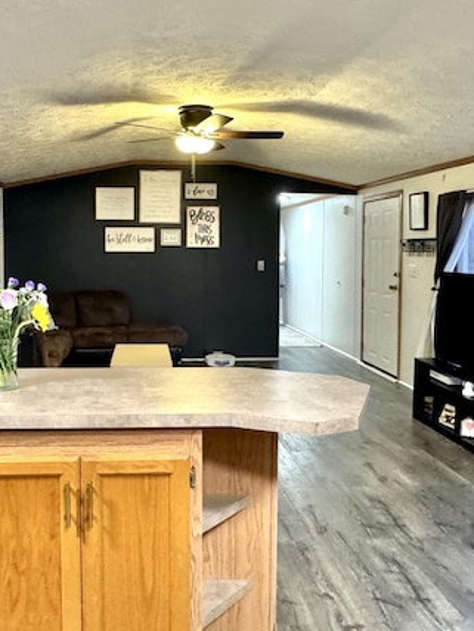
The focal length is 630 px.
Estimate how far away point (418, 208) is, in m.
5.965
